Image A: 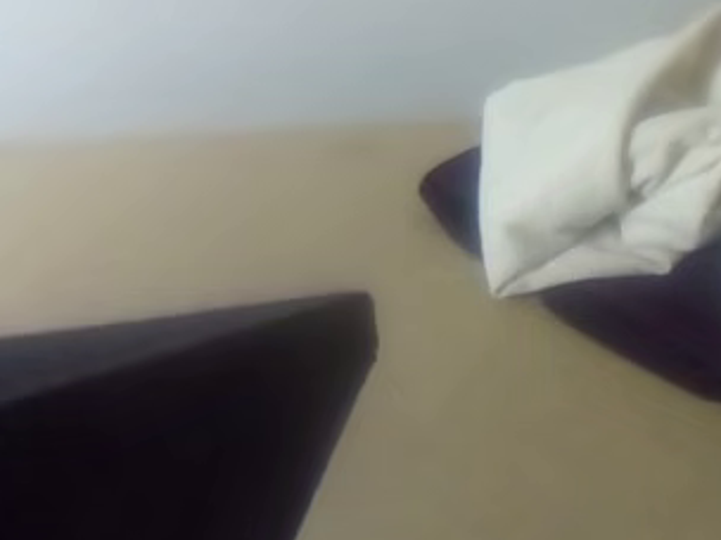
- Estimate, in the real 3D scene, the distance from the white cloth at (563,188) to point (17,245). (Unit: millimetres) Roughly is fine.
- 327 millimeters.
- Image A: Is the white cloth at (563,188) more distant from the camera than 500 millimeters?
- No.
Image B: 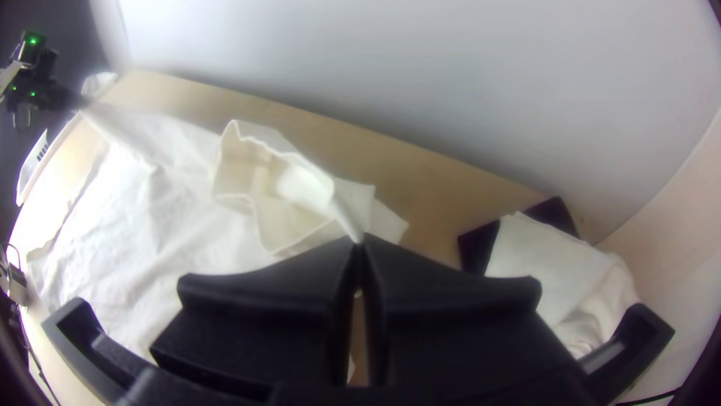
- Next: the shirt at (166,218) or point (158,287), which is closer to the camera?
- Point (158,287).
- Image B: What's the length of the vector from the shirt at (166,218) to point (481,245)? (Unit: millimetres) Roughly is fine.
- 396 millimeters.
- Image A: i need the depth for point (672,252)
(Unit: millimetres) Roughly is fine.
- 325 millimeters.
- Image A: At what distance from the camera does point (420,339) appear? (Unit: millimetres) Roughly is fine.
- 349 millimeters.
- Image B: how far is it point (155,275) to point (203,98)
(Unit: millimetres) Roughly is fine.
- 342 millimeters.
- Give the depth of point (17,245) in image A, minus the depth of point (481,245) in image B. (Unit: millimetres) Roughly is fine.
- 203 millimeters.
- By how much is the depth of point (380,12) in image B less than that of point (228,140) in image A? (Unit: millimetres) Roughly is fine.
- 224 millimeters.
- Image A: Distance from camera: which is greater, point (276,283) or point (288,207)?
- Point (288,207).
